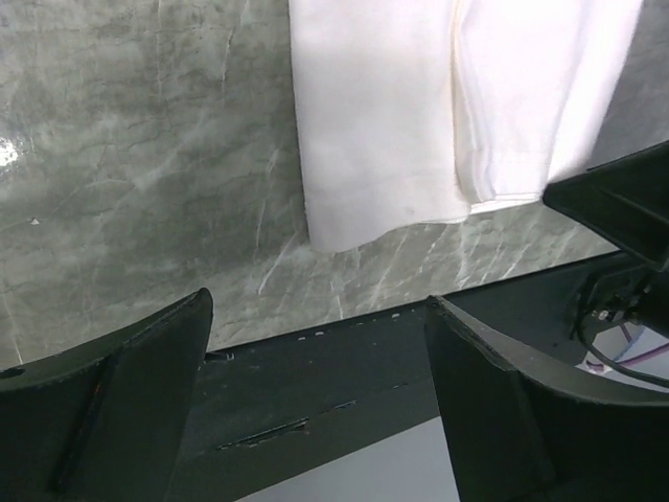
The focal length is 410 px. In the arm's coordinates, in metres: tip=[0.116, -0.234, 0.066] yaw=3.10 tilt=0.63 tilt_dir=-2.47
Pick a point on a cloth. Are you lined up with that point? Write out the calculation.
Cloth: at (442, 110)
Where the gripper would land if lowered straight down: (262, 239)
Gap right in the image: about 0.090 m
Gap up in the image: about 0.055 m
Image right, in the arm's axes = (cos(yaw), sin(yaw)) = (cos(3.10), sin(3.10)) = (-0.999, 0.042)
Image up, in the arm's axes = (-sin(yaw), cos(yaw)) = (-0.042, -0.999)
Move = gap right * image right + gap up * image up = 0.090 * (-0.999, 0.042) + 0.055 * (-0.042, -0.999) = (-0.092, -0.051) m
Goal = tip + move = (0.116, -0.234) + (-0.092, -0.051) = (0.024, -0.285) m
Length of the move = sqrt((-0.092)^2 + (-0.051)^2) = 0.105 m
Lined up (within 0.02 m)? 0.105 >= 0.02, so no
